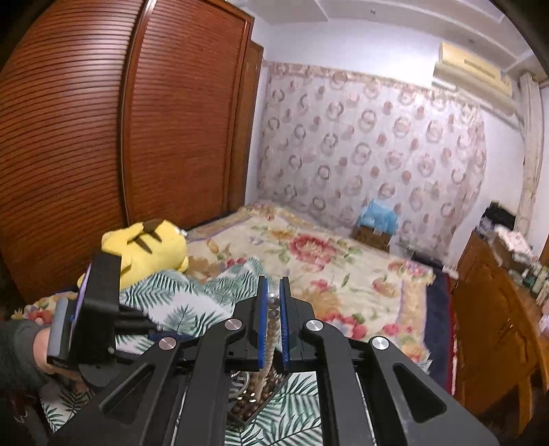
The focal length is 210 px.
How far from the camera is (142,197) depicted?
0.856 m

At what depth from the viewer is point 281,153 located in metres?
2.116

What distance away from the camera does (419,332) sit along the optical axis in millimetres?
679

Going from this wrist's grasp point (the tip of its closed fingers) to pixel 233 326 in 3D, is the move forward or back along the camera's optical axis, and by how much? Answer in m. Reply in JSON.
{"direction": "back", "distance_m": 0.051}

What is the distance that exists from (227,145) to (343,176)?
116.2cm

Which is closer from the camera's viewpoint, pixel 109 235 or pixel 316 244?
pixel 109 235

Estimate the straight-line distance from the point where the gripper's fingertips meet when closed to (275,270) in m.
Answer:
0.871

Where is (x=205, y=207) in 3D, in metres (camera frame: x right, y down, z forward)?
(-0.426, -0.155, 1.276)

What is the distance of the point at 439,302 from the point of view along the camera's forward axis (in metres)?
0.832

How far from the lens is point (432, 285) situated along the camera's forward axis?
0.950 metres

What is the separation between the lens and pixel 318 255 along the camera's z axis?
1.152 metres

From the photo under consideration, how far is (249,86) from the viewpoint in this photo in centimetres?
174.9

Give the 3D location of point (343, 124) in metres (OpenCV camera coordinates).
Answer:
(0.652, -0.992, 1.707)

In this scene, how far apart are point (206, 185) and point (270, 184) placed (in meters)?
1.190

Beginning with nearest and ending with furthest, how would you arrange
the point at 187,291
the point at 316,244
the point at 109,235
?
the point at 187,291, the point at 109,235, the point at 316,244

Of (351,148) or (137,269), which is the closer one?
(137,269)

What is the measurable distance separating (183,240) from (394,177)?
5.828 feet

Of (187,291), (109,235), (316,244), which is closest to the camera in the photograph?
(187,291)

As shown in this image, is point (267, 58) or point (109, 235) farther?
point (267, 58)

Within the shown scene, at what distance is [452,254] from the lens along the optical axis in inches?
58.82

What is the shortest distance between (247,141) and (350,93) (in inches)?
45.85

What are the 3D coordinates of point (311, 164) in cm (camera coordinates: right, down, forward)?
(37.5, -66.4, 201.0)

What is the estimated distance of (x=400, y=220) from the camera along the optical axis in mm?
1736

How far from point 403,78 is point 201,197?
6.517 ft

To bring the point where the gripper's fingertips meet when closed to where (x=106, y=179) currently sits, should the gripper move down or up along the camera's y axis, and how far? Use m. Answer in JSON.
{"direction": "up", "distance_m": 0.263}

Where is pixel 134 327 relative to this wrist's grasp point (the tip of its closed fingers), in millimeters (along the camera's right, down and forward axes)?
(-159, 73, 56)

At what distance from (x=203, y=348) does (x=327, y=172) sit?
2.061 metres
